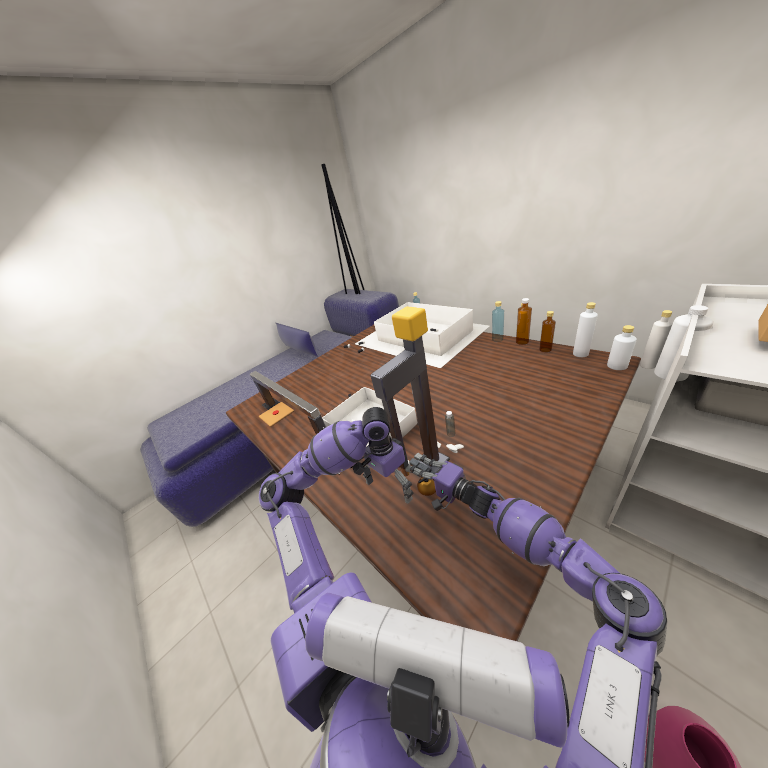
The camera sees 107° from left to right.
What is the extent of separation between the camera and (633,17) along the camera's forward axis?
1257mm

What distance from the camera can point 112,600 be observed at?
1452 millimetres

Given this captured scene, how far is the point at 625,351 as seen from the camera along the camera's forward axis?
4.035 ft

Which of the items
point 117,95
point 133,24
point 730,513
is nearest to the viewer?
point 730,513

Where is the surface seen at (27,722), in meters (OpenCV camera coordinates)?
(-1.026, 0.974, 0.810)

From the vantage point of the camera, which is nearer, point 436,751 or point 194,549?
point 436,751

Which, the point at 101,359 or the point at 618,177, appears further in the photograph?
the point at 101,359

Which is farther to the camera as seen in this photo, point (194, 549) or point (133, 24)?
point (194, 549)

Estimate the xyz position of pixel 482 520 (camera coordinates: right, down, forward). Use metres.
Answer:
(0.303, 0.421, 0.867)

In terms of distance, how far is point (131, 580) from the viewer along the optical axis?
1.71m

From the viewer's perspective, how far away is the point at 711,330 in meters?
1.02

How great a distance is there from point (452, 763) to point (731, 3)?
2455mm

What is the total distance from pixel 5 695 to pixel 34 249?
2.00m

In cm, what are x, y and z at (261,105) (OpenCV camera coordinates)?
(-91.9, -208.8, 211.0)

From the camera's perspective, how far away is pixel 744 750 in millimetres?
869

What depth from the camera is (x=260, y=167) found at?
221.3 cm

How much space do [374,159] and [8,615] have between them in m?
3.39

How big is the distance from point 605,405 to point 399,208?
234.7cm

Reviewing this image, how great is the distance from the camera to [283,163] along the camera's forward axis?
2.32 metres

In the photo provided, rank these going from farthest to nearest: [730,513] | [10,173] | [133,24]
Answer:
1. [10,173]
2. [133,24]
3. [730,513]

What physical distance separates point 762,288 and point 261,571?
2672mm

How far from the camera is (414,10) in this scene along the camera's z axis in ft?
5.46

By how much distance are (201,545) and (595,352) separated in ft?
8.53
